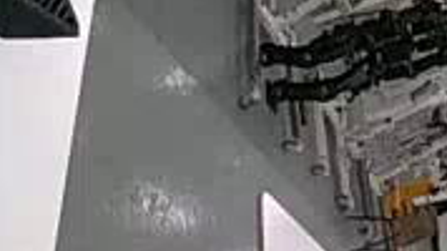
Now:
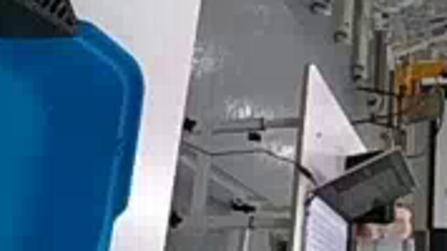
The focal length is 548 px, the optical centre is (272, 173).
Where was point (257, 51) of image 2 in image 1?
[230, 195]
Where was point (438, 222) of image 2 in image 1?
out of view
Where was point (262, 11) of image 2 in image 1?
[230, 155]
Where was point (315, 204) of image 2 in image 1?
out of view
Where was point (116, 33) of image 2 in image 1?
out of view
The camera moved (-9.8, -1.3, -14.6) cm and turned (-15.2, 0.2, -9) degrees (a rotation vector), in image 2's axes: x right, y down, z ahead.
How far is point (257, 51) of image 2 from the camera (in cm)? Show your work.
Match in image 1: (230, 195)
Lens distortion: small
Without the rotation = (230, 195) rotated by (15.2, -0.2, 9) degrees = (236, 41)
Parallax in x = 236 - 257 = -21 px
Pixels from centre = 236 - 272 = -36 px
Depth = (focal length × move right - pixels from centre × move ahead) / parallax = (548 × (-9.8) - (-36) × (-14.6)) / (-21) = (-5370.4 - 525.6) / (-21) = -5896 / (-21) = 280.8 cm
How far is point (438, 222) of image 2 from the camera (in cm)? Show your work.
Match in image 1: out of view, so can't triangulate
Depth ≈ 903.7 cm
